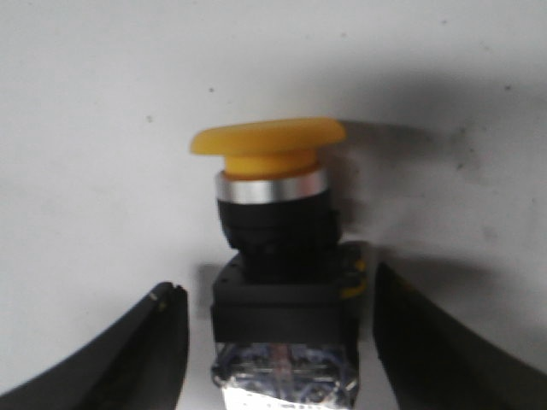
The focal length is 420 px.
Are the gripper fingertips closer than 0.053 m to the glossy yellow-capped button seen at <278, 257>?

Yes

